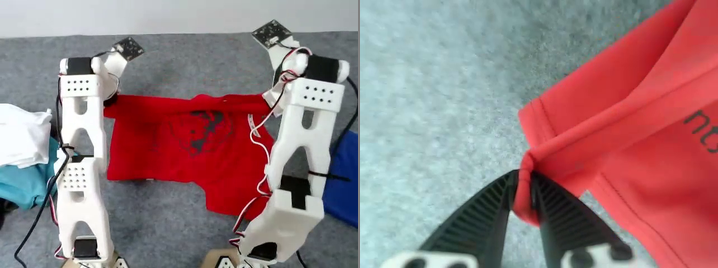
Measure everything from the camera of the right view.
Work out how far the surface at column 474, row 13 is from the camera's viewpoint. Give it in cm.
approximately 15 centimetres
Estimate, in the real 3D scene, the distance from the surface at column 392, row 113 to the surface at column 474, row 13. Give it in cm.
approximately 9 centimetres
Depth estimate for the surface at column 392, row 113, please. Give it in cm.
approximately 18 centimetres
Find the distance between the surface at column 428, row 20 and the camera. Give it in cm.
approximately 15 centimetres
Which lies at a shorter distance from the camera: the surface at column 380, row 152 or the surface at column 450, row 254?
the surface at column 450, row 254
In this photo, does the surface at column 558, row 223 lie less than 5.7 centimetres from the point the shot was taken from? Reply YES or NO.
NO
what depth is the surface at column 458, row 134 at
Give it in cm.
approximately 17 centimetres
